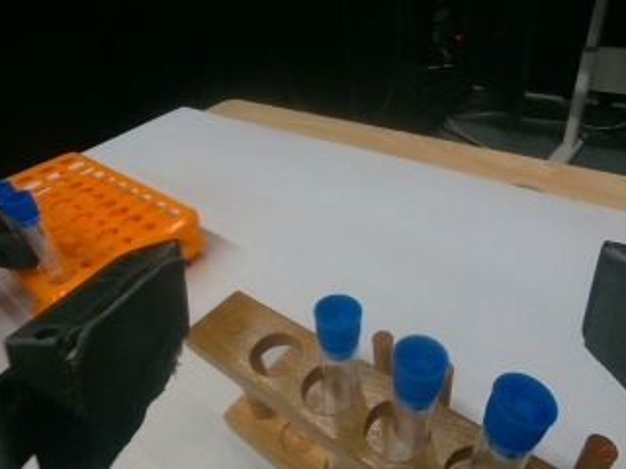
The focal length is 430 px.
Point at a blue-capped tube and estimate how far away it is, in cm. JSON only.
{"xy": [337, 309], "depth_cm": 14.7}
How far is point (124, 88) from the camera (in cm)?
124.1
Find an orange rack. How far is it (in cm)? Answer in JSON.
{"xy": [108, 215], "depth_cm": 36.1}
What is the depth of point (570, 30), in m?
1.848
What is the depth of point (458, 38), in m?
2.018
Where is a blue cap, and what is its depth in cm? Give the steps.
Pixel: (421, 356)
Opposite edges: (421, 337), (421, 409)
Span in pixels = 409 − 337 = 72 px
Actual span ≈ 2.1 cm
Distance from the camera = focal length × actual span ÷ span in pixels = 430 × 2.1 ÷ 72 = 12.5 cm
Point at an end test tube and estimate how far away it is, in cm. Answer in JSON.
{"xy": [18, 206], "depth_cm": 25.5}
